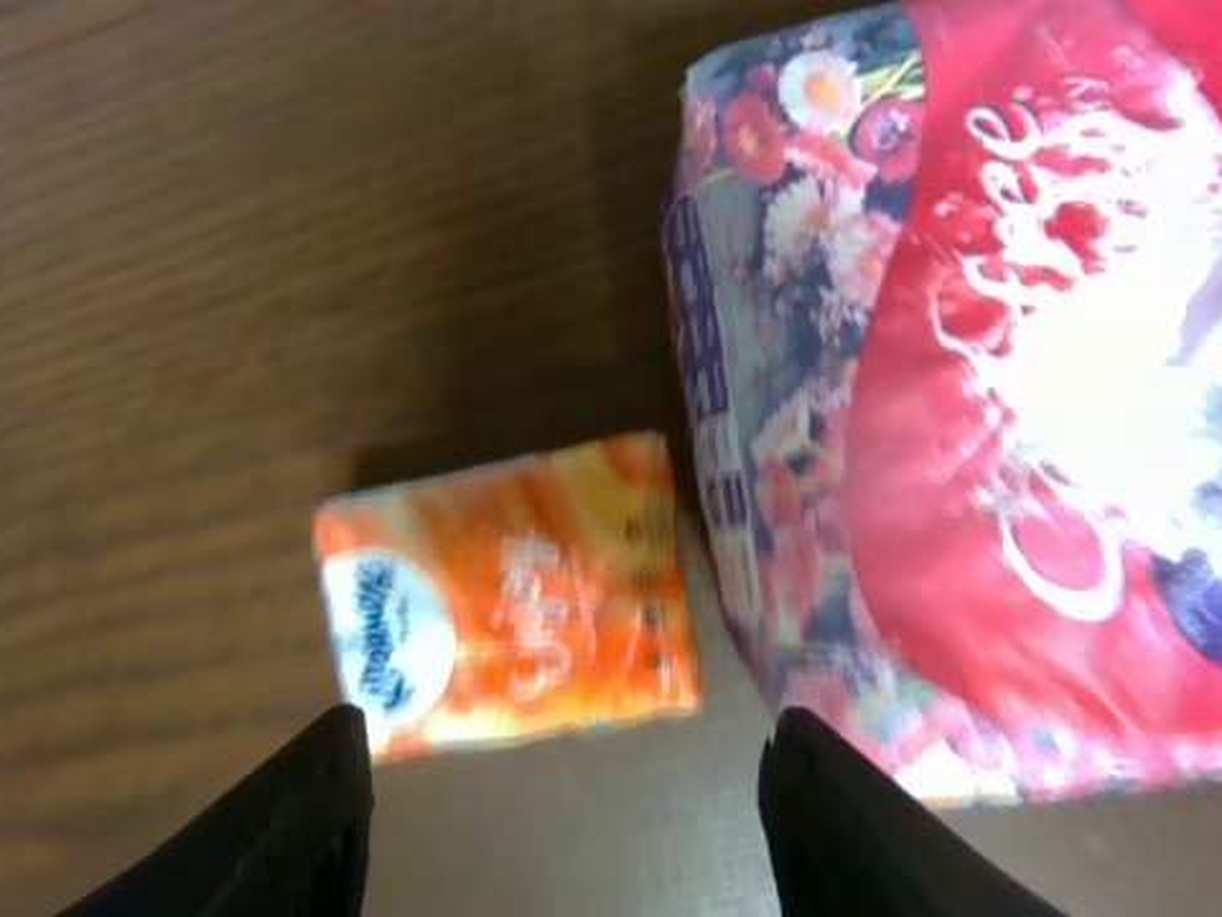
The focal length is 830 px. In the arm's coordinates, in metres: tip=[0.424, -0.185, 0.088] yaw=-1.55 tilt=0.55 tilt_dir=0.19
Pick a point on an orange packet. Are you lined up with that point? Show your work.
Orange packet: pixel (512, 638)
Going straight down, the gripper lands at: (590, 663)
Error right in the picture ≈ -0.015 m
Error up in the picture ≈ 0.004 m
Picture right, in the arm's axes = (cos(yaw), sin(yaw)) = (cos(-1.55), sin(-1.55)) = (0.021, -1.000)
Picture up, in the arm's axes = (-sin(yaw), cos(yaw)) = (1.000, 0.021)
Move = error right × picture right + error up × picture up = -0.015 × (0.021, -1.000) + 0.004 × (1.000, 0.021) = (0.004, 0.015) m
Target = tip + move = (0.424, -0.185) + (0.004, 0.015) = (0.428, -0.170) m
Distance to move = √(0.004² + 0.015²) = 0.016 m
Lined up (within 0.02 m)? 0.016 < 0.02, so yes
